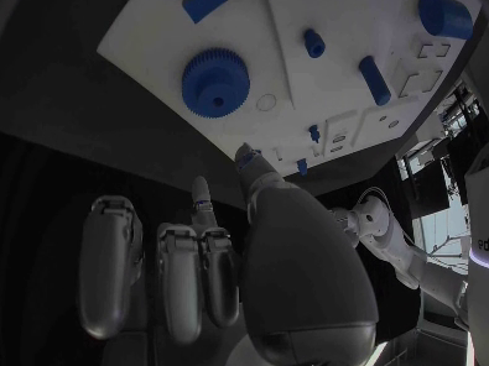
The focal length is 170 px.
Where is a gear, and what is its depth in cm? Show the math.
Pixel: (216, 80)
Opposite edges: (215, 48), (215, 118)
Span in pixels = 118 − 48 = 70 px
Actual span ≈ 5.0 cm
Depth = focal length × actual span / span in pixels = 170 × 5.0 / 70 = 12.1 cm
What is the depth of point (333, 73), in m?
0.122
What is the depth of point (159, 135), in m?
0.185
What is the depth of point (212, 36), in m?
0.096
